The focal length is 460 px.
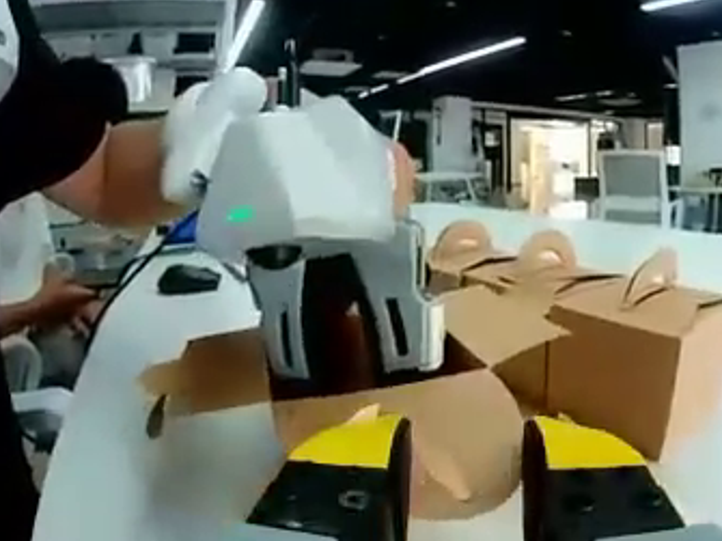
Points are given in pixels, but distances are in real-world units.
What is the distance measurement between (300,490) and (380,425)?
35 mm

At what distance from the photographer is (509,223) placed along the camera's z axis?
116.0 cm

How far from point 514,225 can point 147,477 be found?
1058mm

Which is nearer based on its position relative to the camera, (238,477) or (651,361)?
(651,361)

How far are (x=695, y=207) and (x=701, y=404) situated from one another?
14.195 feet

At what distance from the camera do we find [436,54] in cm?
472.9

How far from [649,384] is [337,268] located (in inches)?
7.09

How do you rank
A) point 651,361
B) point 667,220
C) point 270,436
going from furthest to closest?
point 667,220
point 270,436
point 651,361

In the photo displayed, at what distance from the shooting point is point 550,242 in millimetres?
333

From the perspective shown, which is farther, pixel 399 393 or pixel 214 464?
pixel 214 464

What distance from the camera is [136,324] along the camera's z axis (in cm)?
50.4

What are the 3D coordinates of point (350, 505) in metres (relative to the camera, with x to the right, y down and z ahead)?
(-0.004, 0.041, 0.072)

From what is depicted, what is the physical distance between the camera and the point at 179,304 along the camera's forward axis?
59.0 centimetres

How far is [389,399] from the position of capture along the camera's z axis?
0.575ft

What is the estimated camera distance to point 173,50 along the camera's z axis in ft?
9.91

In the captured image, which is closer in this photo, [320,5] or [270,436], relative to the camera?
[270,436]

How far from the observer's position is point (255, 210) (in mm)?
149

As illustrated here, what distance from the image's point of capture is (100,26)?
2063 millimetres

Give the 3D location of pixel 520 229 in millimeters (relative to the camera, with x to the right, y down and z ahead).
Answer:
(385, -96, 1053)

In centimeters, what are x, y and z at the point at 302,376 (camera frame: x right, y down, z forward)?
(-3.0, 5.2, 22.0)

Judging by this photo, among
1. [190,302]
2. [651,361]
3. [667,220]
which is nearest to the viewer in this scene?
[651,361]

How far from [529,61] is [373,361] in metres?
5.25
